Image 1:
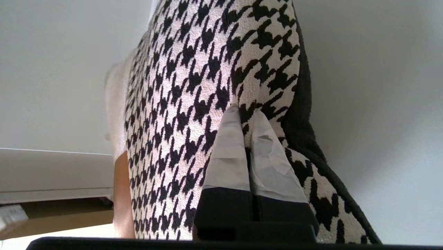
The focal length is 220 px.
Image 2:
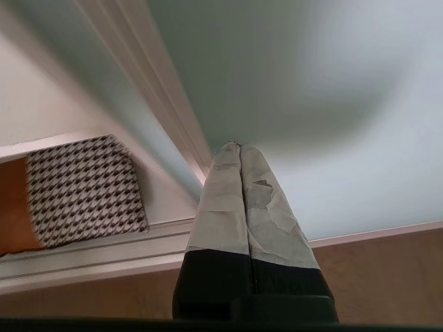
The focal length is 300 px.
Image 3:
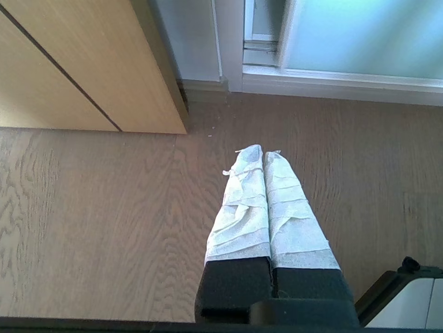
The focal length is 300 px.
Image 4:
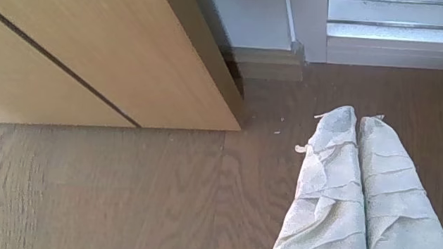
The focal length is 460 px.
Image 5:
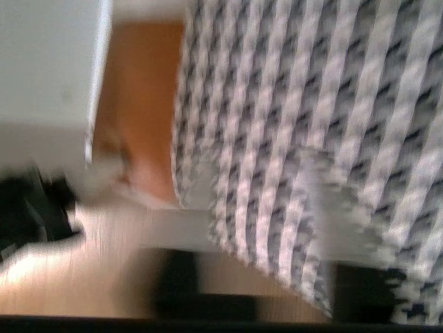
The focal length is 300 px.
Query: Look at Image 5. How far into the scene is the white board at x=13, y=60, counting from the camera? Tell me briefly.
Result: Roughly 48cm from the viewpoint.
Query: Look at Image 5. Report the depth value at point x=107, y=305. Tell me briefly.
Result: It's 69cm away.
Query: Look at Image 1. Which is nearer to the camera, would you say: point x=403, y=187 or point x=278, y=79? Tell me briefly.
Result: Point x=278, y=79 sits closer.
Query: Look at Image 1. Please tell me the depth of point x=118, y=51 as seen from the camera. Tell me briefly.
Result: The depth is 57cm.
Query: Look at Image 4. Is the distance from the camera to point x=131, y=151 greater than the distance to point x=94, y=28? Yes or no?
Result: Yes.
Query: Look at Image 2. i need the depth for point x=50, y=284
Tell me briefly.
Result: 71cm.
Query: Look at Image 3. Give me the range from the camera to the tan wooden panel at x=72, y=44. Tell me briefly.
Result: Looks like 41cm.
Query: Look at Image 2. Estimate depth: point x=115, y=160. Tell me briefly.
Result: It's about 65cm away.
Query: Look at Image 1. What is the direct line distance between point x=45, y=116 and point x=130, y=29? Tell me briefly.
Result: Around 29cm, point to point.
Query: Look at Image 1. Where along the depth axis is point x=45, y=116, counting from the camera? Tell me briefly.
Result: I'd say 48cm.
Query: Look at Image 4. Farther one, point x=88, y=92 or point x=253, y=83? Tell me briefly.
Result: That's point x=253, y=83.
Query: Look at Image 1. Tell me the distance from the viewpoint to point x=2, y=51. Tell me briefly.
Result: Looks like 42cm.
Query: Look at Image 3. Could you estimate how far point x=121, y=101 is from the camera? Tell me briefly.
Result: Its depth is about 57cm.
